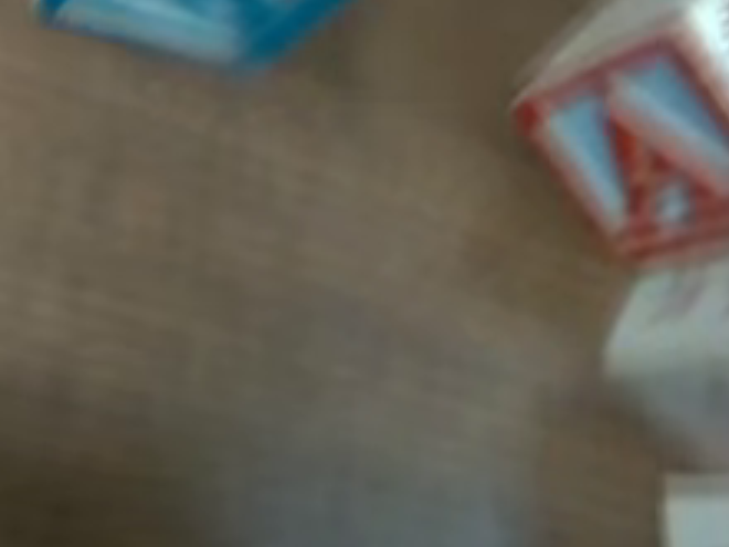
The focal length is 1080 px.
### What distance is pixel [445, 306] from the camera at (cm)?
The camera is 14.9 cm from pixel [445, 306].

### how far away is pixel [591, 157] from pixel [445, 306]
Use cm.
~2.9 cm

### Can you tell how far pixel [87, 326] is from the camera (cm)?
It's roughly 12.2 cm from the lens.

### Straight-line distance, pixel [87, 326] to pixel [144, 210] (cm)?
It's about 1.6 cm.

